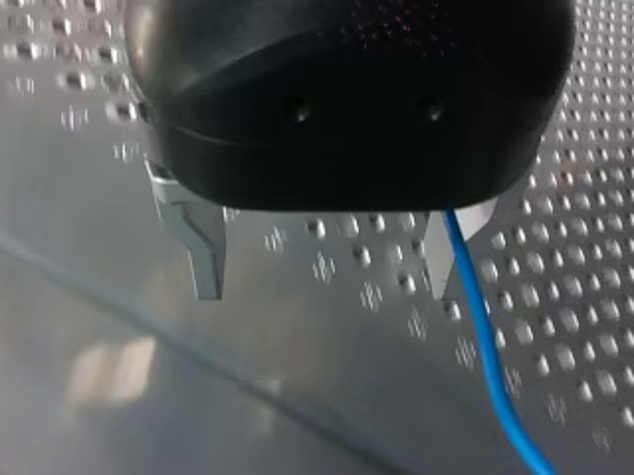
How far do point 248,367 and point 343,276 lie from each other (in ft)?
0.17

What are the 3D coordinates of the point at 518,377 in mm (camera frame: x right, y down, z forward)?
(73, 51, 222)

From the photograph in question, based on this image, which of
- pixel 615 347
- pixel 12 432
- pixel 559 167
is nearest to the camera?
pixel 12 432

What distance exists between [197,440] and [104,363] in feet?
0.11

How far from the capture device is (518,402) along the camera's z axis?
215 mm

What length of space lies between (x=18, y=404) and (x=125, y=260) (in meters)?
0.05

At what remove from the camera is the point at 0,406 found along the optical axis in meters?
0.14

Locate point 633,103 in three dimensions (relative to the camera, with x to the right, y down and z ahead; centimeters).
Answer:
(19.7, -8.4, 39.3)

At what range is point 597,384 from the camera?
0.779 feet

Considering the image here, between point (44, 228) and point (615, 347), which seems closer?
point (44, 228)

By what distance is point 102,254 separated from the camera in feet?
0.58

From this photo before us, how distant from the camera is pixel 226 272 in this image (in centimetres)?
19.3

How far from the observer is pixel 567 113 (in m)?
0.35

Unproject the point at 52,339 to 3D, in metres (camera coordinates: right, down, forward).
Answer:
(-0.071, 0.027, 0.157)

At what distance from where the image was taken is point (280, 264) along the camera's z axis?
0.20 metres

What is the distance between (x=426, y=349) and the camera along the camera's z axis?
21.1 cm

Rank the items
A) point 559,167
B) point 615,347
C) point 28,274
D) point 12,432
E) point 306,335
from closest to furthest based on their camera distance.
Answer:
point 12,432
point 28,274
point 306,335
point 615,347
point 559,167

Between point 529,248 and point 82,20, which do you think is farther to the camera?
point 529,248

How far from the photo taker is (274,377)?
180 millimetres

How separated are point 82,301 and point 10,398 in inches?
1.28

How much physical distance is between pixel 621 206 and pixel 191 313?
0.24 meters

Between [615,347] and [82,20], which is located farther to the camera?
[615,347]

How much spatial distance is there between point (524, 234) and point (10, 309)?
208mm
